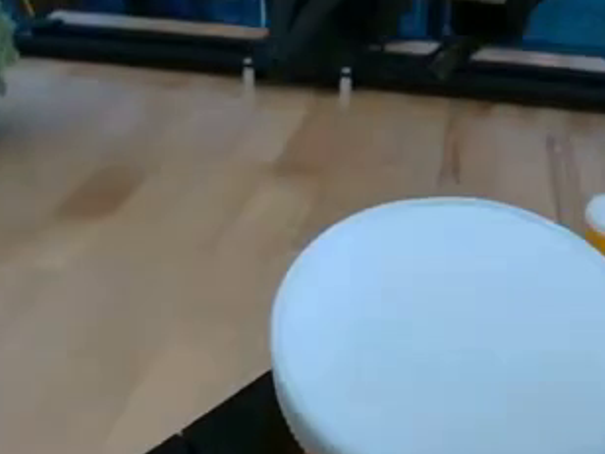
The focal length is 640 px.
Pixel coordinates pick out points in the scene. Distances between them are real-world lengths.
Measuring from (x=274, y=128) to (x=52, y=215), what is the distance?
0.716ft

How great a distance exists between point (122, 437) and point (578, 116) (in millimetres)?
543

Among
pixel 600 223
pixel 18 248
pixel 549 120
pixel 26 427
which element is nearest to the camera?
pixel 26 427

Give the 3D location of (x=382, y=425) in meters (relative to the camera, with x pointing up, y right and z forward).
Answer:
(-0.021, 0.008, 0.064)

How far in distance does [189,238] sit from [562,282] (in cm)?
40.2

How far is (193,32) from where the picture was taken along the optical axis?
828 mm

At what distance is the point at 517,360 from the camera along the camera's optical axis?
0.068 m

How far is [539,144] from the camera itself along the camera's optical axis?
590mm

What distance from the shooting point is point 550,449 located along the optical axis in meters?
0.061

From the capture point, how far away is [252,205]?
0.500 meters

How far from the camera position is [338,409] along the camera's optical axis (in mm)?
66

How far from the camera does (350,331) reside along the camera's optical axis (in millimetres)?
73

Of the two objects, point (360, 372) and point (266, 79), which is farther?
point (266, 79)

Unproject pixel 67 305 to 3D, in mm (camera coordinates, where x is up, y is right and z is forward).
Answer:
(-49, -143, 402)

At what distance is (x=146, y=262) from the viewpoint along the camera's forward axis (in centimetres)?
43.9

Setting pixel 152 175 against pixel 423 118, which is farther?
pixel 423 118
